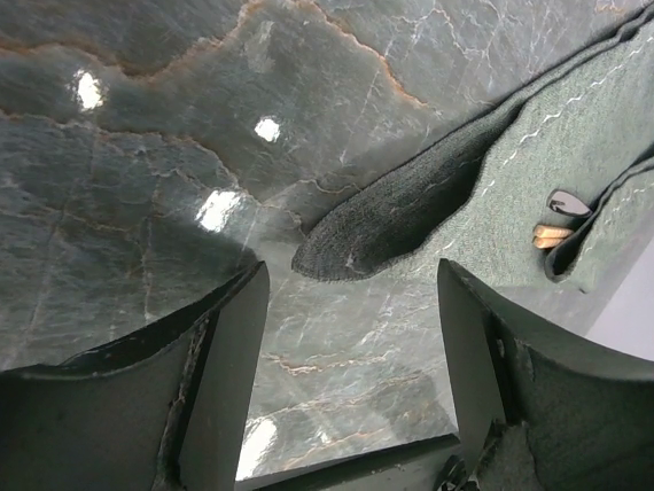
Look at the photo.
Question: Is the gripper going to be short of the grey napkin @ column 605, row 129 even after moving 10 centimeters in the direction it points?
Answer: Yes.

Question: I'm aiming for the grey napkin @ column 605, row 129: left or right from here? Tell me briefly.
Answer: My answer: right.

